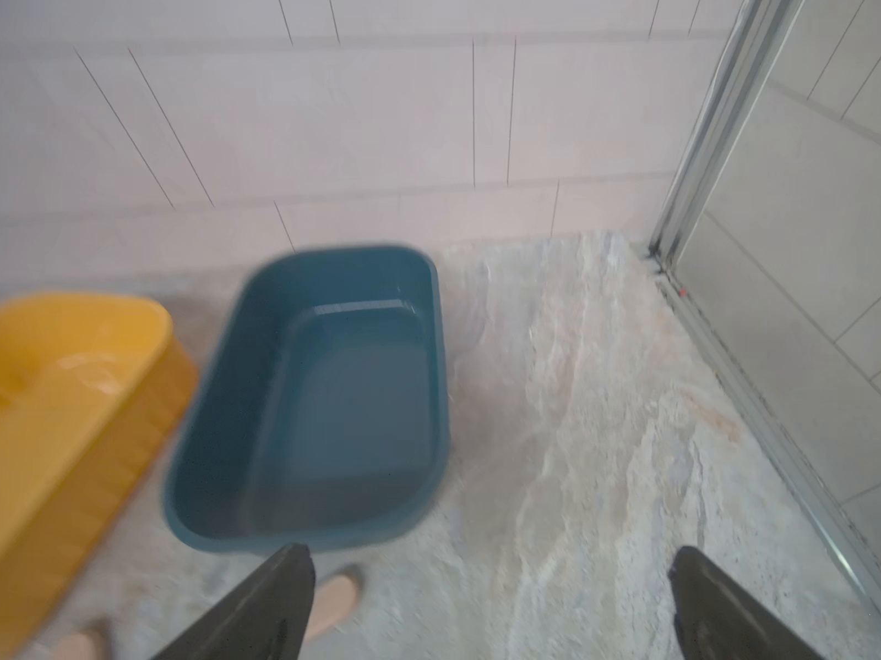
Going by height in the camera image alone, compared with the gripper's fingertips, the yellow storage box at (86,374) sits higher.
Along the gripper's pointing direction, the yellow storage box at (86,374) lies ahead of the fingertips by 21.6 cm.
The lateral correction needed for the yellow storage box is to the left.
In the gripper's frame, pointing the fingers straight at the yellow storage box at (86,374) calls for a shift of 35.6 cm to the left and 7.7 cm down.
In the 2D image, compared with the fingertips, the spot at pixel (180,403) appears higher.
